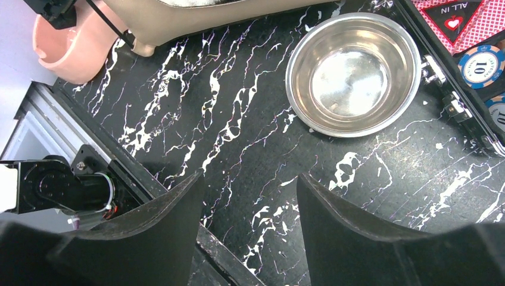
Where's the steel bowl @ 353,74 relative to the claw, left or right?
right
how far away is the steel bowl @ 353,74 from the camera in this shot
30.1 cm
